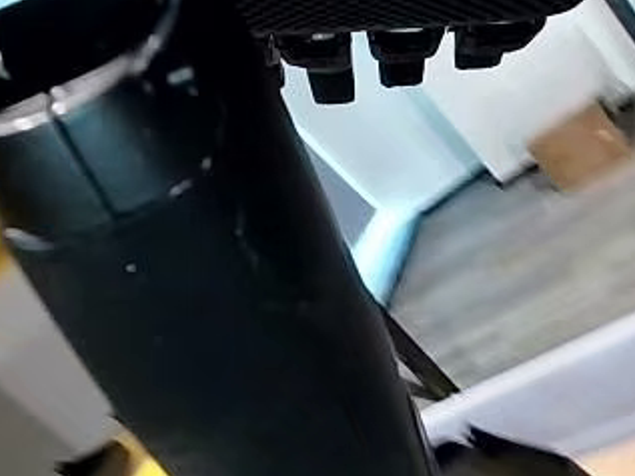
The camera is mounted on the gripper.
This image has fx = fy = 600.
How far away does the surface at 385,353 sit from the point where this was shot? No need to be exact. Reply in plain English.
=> The surface at 385,353 sits about 7 centimeters away.
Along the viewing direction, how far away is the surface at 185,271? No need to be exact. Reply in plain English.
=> I'd estimate 6 centimeters.
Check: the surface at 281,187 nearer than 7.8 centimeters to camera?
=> yes
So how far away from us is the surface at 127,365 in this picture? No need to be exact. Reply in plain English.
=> The camera is 6 centimeters from the surface at 127,365.
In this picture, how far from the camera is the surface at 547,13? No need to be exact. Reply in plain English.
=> About 8 centimeters.
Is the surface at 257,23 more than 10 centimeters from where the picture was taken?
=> no
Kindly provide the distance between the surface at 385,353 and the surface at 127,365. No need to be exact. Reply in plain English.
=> Estimated: 3 centimeters.
